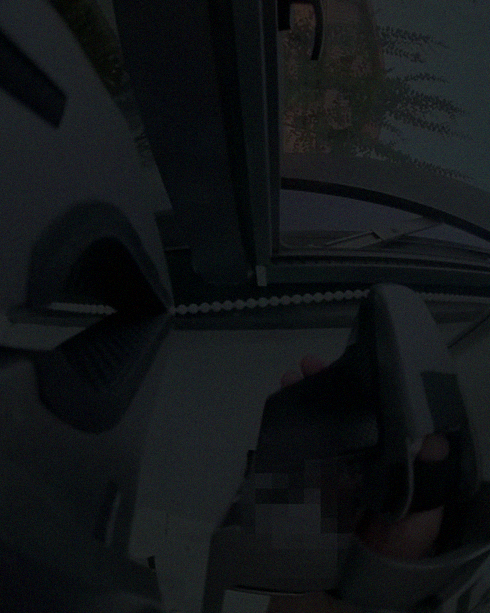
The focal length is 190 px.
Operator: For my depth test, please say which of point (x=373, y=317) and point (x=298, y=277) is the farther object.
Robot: Of point (x=373, y=317) and point (x=298, y=277), the camera is farther from point (x=298, y=277).
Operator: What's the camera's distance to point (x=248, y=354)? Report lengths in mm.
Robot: Point (x=248, y=354) sits 238 millimeters from the camera.
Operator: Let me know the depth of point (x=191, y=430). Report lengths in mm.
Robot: The image puts point (x=191, y=430) at a depth of 197 millimeters.
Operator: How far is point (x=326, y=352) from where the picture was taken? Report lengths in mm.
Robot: Point (x=326, y=352) has a depth from the camera of 224 millimeters.
